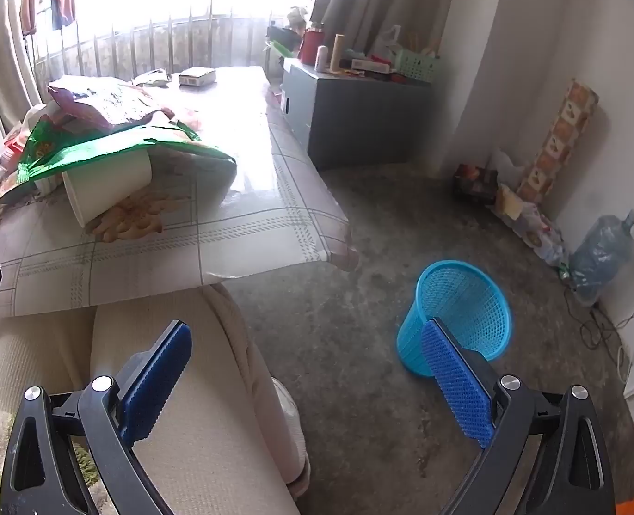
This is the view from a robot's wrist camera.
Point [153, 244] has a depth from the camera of 20.8 cm.
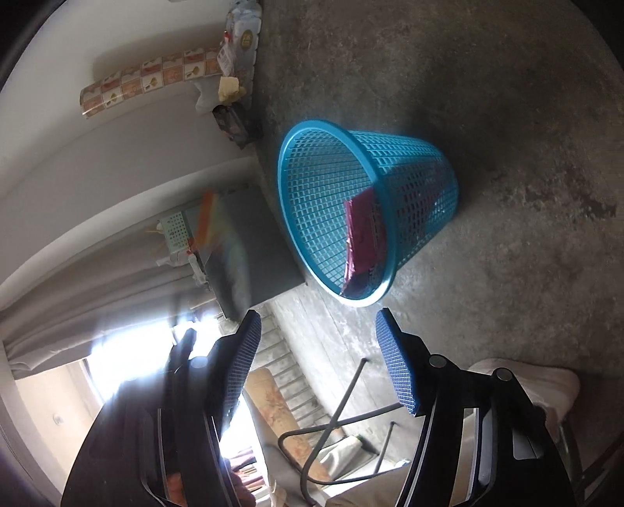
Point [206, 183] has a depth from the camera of 108.3 cm.
